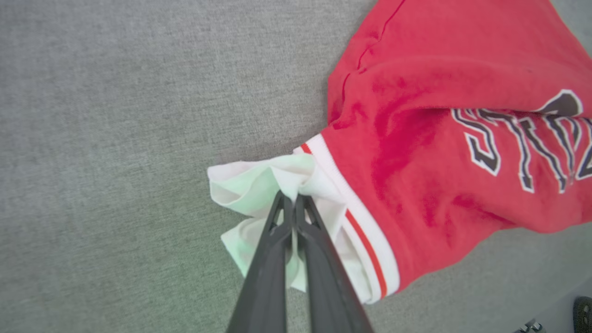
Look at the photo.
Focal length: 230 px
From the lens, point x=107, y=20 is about 12.9 centimetres away.
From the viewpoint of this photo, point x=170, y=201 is 12.1 centimetres away.
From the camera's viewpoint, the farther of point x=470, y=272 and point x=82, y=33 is point x=470, y=272.
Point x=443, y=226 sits 13.2 centimetres from the camera.
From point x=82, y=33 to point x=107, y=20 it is 1.6 centimetres.
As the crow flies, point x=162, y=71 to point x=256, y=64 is 5.4 centimetres.
